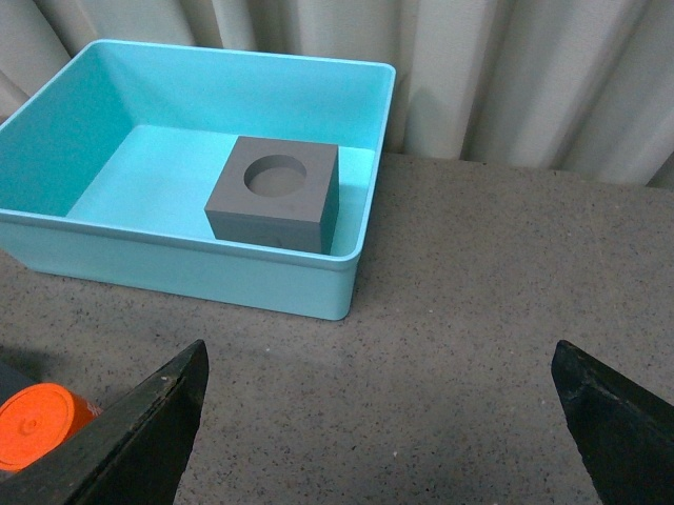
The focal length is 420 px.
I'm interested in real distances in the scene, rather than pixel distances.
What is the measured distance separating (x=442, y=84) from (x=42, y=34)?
415mm

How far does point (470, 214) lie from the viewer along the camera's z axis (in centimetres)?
41.6

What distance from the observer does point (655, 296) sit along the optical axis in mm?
356

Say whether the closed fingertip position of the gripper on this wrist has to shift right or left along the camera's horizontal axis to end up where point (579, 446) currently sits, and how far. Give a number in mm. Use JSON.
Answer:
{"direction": "right", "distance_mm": 45}

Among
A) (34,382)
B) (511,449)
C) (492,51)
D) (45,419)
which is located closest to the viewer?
(45,419)

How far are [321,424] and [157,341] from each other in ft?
0.488

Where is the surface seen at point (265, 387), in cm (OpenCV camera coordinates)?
(-5.4, 9.7, 31.3)

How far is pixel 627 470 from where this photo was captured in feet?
0.254

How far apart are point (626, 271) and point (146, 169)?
1.599 ft

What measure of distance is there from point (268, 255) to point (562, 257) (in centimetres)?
27.5

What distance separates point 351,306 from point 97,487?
29.6cm

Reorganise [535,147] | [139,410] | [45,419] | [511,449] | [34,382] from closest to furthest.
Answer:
1. [139,410]
2. [45,419]
3. [511,449]
4. [34,382]
5. [535,147]

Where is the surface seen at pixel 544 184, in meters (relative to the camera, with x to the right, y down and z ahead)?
(0.218, -0.077, 0.440)

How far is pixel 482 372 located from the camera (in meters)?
0.317

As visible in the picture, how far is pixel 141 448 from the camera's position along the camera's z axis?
7.1 cm

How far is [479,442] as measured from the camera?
28.8 cm

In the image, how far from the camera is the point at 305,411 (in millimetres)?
302

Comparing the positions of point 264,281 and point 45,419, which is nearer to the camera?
point 45,419

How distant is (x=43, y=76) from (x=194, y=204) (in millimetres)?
232

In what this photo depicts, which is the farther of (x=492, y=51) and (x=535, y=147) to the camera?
(x=535, y=147)

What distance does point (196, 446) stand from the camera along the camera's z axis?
28.9 cm

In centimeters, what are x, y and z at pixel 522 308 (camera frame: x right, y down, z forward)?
(15.5, 4.3, 35.0)

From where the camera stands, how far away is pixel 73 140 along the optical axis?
1.368 ft

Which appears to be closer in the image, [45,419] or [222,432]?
[45,419]

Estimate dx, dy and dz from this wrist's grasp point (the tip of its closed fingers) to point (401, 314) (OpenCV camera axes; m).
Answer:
(0.045, 0.024, 0.248)

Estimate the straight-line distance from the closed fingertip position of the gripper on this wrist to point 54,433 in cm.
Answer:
21.0

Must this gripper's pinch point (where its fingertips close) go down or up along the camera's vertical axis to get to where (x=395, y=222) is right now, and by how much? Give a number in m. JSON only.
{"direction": "up", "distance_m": 0.057}
